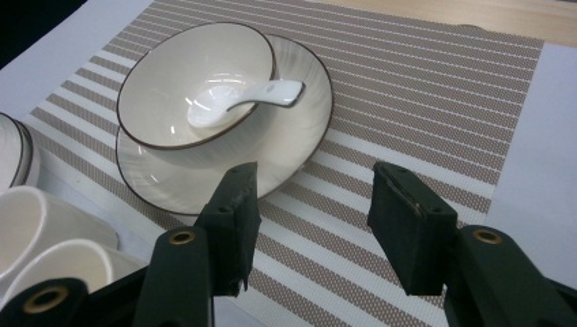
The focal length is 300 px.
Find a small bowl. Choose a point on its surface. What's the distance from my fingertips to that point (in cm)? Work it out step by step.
Where the fingertips would meet: at (311, 180), depth ~ 11.2 cm
Small bowl: at (219, 53), depth ~ 24.1 cm
Forward = object depth - fingertip depth = 24.1 - 11.2 = 12.9 cm
Right of the fingertips ~ -6.5 cm
Down from the fingertips ~ -9.6 cm
Distance = sqrt(forward**2 + right**2 + down**2) = sqrt(12.9**2 + (-6.5)**2 + (-9.6)**2) = 17.3 cm
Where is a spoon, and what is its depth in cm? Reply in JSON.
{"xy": [221, 98], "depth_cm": 23.7}
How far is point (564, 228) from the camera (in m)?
0.180
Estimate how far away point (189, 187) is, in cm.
23.3
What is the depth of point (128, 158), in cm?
23.8
